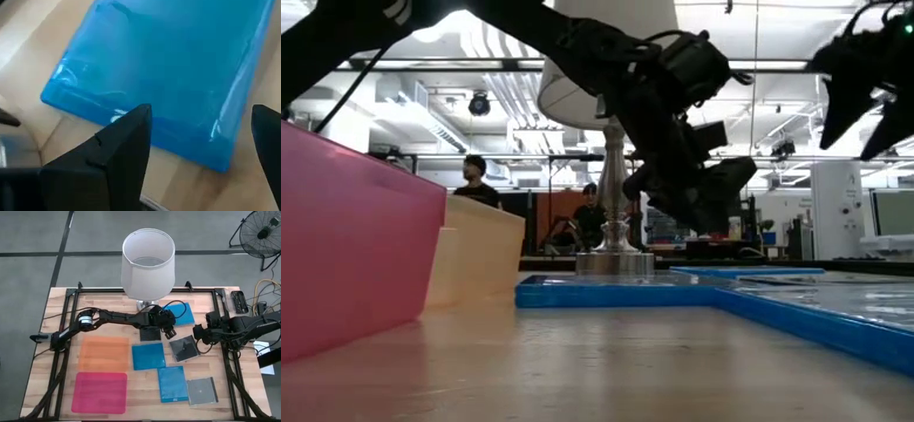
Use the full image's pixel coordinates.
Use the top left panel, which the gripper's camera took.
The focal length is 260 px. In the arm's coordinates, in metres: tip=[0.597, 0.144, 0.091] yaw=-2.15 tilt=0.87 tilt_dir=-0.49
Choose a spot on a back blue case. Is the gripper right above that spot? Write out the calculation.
Back blue case: pixel (170, 44)
Where the gripper would land: (206, 145)
Error right in the image ≈ -0.022 m
Error up in the image ≈ 0.070 m
Image right, in the arm's axes = (cos(yaw), sin(yaw)) = (cos(-2.15), sin(-2.15)) = (-0.547, -0.837)
Image up, in the arm's axes = (-sin(yaw), cos(yaw)) = (0.837, -0.547)
Move = error right * image right + error up * image up = -0.022 * (-0.547, -0.837) + 0.070 * (0.837, -0.547) = (0.071, -0.020) m
New position = tip + move = (0.597, 0.144) + (0.071, -0.020) = (0.668, 0.124) m
Length of the move = sqrt(0.071^2 + (-0.020)^2) = 0.074 m
Lined up (within 0.02 m)? 0.074 >= 0.02, so no
